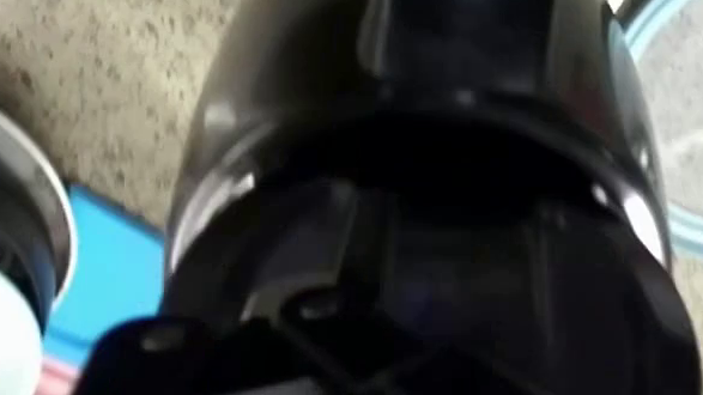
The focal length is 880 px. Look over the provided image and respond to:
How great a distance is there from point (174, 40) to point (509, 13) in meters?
0.28

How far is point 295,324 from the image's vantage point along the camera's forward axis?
11.5 centimetres

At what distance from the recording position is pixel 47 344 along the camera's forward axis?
53.4 centimetres

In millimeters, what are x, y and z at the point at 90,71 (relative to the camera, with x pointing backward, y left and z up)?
(-448, 126, 62)

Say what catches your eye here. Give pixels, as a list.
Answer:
- dark lid (532, 295)

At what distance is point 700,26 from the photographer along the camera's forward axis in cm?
40.8

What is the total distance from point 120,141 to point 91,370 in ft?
1.23

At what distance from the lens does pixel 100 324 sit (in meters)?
0.53

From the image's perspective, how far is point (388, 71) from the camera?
0.639 ft

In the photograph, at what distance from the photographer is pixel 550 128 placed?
19.1cm

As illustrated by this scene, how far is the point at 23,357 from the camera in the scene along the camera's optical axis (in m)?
0.44

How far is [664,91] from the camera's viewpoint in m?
0.43

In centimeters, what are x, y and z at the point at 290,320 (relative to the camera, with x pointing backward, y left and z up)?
(-11.6, 0.7, -1.6)

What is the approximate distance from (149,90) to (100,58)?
2.7 centimetres

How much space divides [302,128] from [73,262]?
1.002 feet
